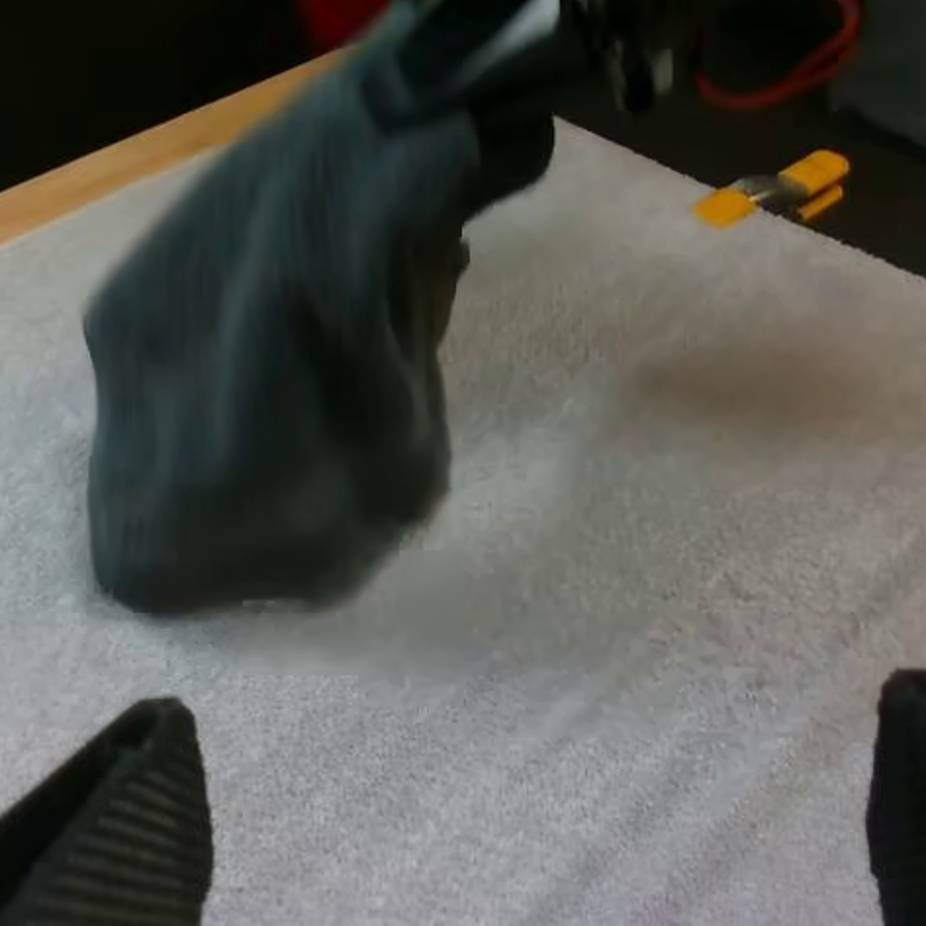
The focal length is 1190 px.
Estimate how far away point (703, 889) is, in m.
0.419
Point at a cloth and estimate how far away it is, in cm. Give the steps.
Position in the image: (263, 337)
Edges: (163, 218), (446, 450)
Size in the image = sqrt((446 - 163)^2 + (450 - 218)^2) = 366 px
Physical size: about 13.1 cm
Distance = focal length * physical size / size in the image = 1190 * 13.1 / 366 = 42.6 cm
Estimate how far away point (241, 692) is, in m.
0.470
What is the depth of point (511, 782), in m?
0.446
